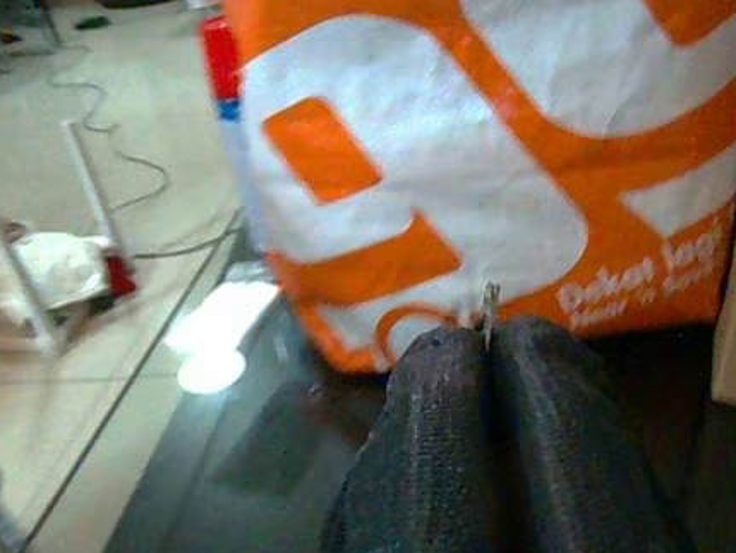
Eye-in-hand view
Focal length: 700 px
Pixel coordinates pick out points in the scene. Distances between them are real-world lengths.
how far between pixel (191,399) and pixel (357,169)
8.0 inches
Assess if pixel (357,169) is at a larger distance from the camera than pixel (681,43).
yes
Pixel (210,459) from pixel (309,303), distance?
4.5 inches
Range to pixel (309,303)?
17.9 inches
Work out how far pixel (613,114) is from pixel (681,43).
1.8 inches
Given pixel (613,248) and pixel (191,399), return the one closer to the camera.
pixel (613,248)
What's the distance to pixel (613,114) from the camera position?
13.3 inches
